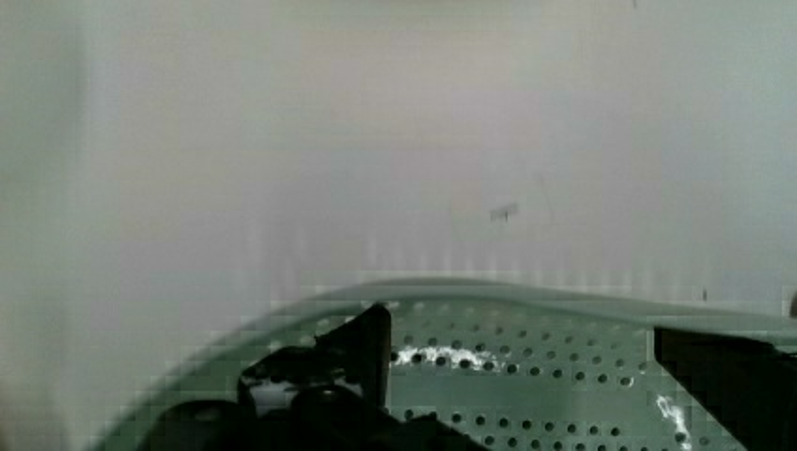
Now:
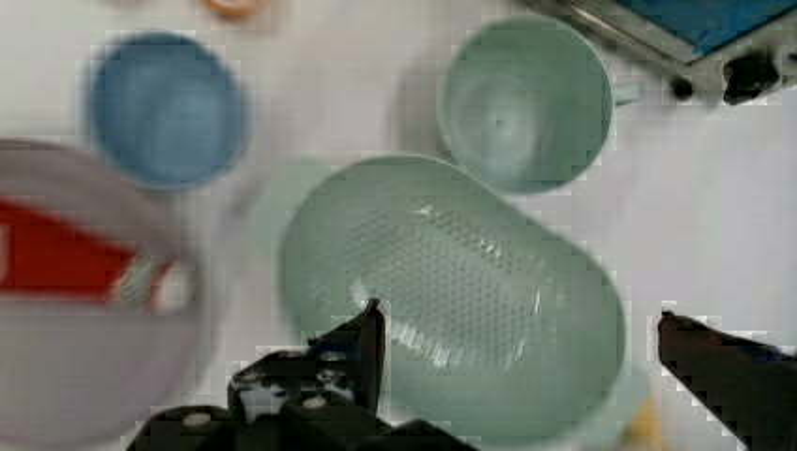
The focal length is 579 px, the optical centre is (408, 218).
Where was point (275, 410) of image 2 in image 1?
on the gripper
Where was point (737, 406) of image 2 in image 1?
on the gripper
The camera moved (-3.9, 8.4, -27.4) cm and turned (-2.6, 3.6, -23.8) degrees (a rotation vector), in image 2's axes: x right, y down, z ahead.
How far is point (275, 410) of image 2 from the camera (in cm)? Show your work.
Same point in image 1: it moves with the camera, so can't triangulate
Depth by eye ~ 10.6 cm
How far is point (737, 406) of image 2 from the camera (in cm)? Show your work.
Same point in image 1: it moves with the camera, so can't triangulate
Depth by eye ~ 13.3 cm
